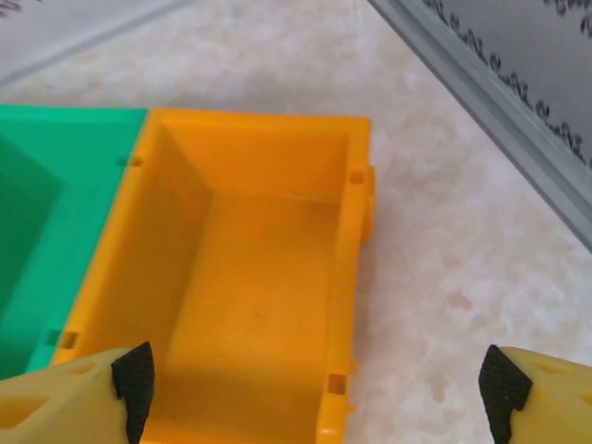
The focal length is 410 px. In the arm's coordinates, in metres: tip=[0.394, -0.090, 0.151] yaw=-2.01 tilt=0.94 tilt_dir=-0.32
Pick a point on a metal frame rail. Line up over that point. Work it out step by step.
Metal frame rail: pixel (500, 125)
Spot straight below the gripper: (343, 390)
Offset right in the image ≈ 0.112 m
Offset up in the image ≈ 0.178 m
Image right, in the arm's axes = (cos(yaw), sin(yaw)) = (cos(-2.01), sin(-2.01)) = (-0.425, -0.905)
Image up, in the arm's axes = (-sin(yaw), cos(yaw)) = (0.905, -0.425)
Move = offset right × image right + offset up × image up = 0.112 × (-0.425, -0.905) + 0.178 × (0.905, -0.425) = (0.113, -0.177) m
New position = tip + move = (0.394, -0.090) + (0.113, -0.177) = (0.507, -0.267) m
Distance to move = √(0.113² + (-0.177)²) = 0.210 m
Lined up before the move (within 0.02 m)? 0.210 ≥ 0.02, so no
